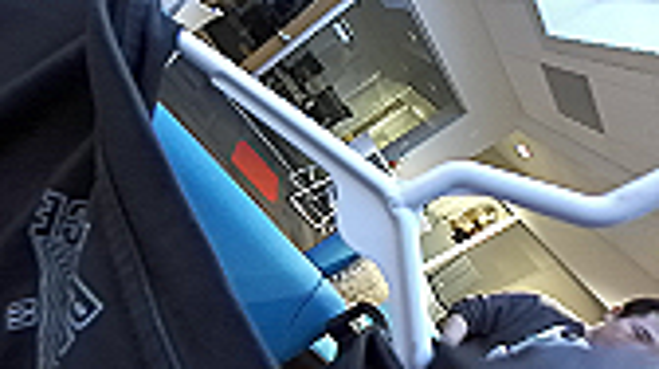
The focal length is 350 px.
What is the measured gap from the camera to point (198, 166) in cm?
99.3
